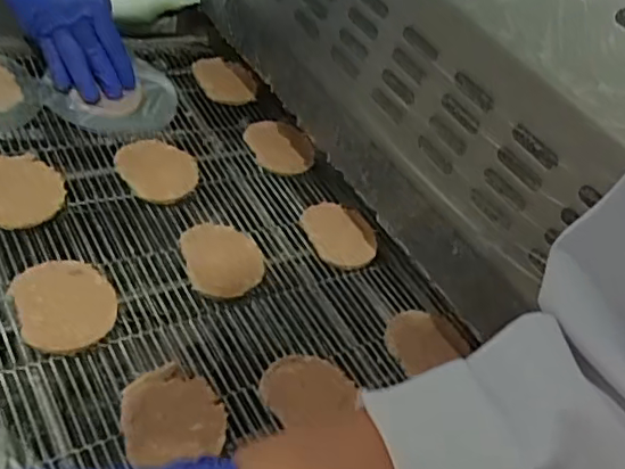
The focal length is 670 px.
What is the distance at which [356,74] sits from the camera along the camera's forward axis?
1.758 feet

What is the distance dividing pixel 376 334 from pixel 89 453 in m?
0.222

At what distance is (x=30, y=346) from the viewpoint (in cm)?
41.5

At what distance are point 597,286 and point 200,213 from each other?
336 mm

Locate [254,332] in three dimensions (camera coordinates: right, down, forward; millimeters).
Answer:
(-41, 70, 476)

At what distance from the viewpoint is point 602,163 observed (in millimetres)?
395

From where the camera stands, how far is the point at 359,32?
0.522m

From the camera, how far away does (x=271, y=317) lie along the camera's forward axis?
49.2cm

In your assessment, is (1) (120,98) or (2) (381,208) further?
(1) (120,98)

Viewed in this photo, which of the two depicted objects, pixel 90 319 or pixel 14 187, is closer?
pixel 90 319

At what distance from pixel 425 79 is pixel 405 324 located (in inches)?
7.26

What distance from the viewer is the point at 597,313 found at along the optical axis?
0.906ft

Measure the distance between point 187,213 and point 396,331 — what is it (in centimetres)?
19.0

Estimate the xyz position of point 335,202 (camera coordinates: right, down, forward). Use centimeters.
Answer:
(2.0, -2.9, 59.4)

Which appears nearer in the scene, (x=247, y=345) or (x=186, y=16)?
(x=247, y=345)

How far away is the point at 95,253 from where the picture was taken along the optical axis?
48.4 cm

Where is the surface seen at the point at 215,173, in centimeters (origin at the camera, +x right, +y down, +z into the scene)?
(-8.5, -5.3, 58.4)

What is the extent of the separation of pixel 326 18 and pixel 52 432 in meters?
0.370

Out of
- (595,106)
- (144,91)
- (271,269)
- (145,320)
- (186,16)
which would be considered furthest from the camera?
(186,16)

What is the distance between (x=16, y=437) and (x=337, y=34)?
0.377 metres

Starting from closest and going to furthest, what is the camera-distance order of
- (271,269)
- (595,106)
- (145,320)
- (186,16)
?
(595,106), (145,320), (271,269), (186,16)

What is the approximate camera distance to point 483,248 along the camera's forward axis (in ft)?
1.509

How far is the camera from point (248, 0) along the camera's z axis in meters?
0.626
